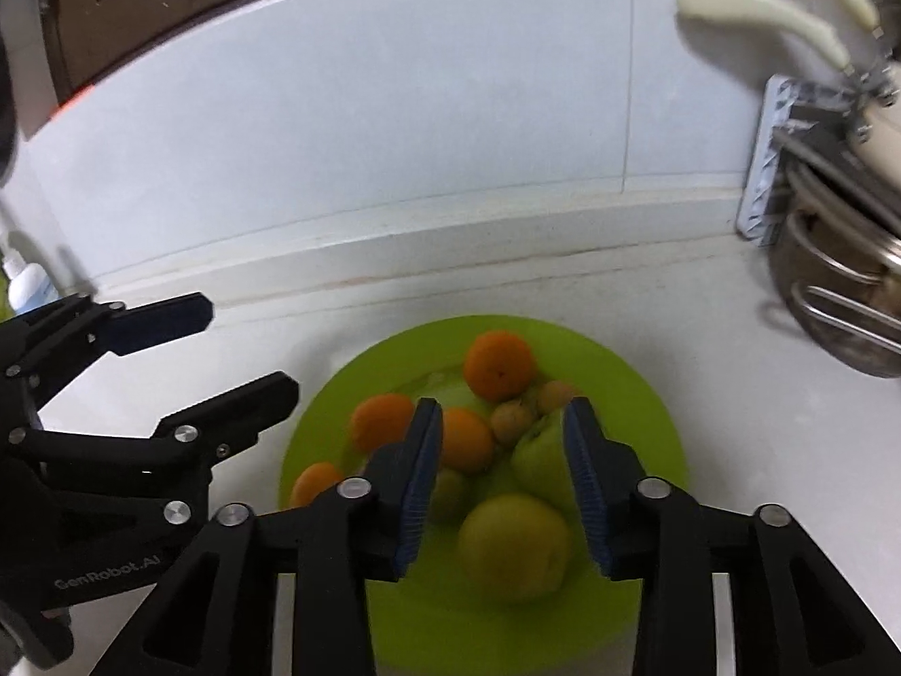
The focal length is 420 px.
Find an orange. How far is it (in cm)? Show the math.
Location: (498, 367)
Endpoints: (483, 399), (515, 335)
Size in the image = sqrt((515 - 483)**2 + (399 - 335)**2) = 72 px
True size ~ 4.1 cm
Depth = focal length * true size / size in the image = 420 * 4.1 / 72 = 23.9 cm
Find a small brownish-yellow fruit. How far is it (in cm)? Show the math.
Location: (510, 418)
Endpoints: (495, 437), (524, 404)
Size in the image = sqrt((524 - 495)**2 + (437 - 404)**2) = 44 px
True size ~ 2.4 cm
Depth = focal length * true size / size in the image = 420 * 2.4 / 44 = 22.9 cm
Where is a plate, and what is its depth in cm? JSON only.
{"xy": [430, 624], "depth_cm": 14.8}
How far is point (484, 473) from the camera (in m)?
0.209
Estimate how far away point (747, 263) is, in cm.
34.5
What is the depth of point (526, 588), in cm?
14.1
